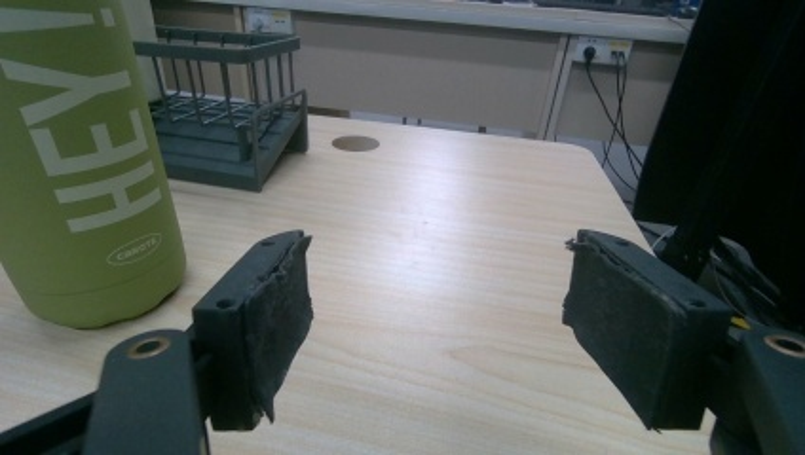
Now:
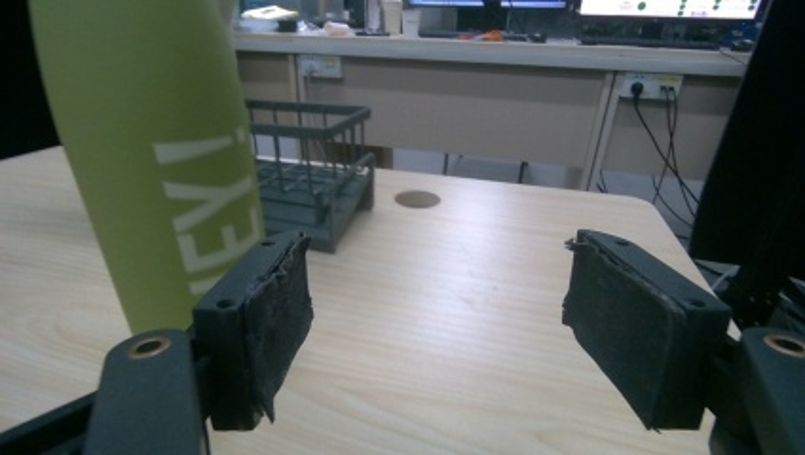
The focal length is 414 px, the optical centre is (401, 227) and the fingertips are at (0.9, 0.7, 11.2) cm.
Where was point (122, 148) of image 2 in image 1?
out of view
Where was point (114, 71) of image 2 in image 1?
out of view
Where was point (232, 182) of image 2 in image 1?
[103, 74]
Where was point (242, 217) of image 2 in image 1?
[119, 118]
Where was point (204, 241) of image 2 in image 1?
[68, 140]
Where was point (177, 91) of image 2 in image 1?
out of view
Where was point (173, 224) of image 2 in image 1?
[22, 115]
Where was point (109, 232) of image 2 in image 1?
out of view
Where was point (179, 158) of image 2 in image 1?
[17, 29]
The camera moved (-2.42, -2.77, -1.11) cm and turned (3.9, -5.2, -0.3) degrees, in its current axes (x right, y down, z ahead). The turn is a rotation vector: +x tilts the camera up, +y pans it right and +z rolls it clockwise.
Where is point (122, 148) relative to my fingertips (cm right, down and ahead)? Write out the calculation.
Match in image 1: out of view, so can't triangulate
Depth ≈ 14.8 cm
Right of the camera = (x − centre x) × depth / focal length = (122 − 401) × 14.8 / 414 = -10.0 cm
Down from the camera = (y − centre y) × depth / focal length = (148 − 227) × 14.8 / 414 = -2.8 cm
Offset = (right, down, depth) − fingertips = (-10.0, -2.8, 14.8) − (0.9, 0.7, 11.2) = (-10.9, -3.5, 3.6) cm
Is that point where the fingertips would close? no
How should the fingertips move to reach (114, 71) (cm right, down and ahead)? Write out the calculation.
Match in image 1: out of view, so can't triangulate
Depth ≈ 14.0 cm
Right of the camera ≈ -9.8 cm
Down from the camera ≈ -5.4 cm
Offset = (right, down, depth) − fingertips = (-9.8, -5.4, 14.0) − (0.9, 0.7, 11.2) = (-10.7, -6.1, 2.8) cm
Is that point where the fingertips would close? no
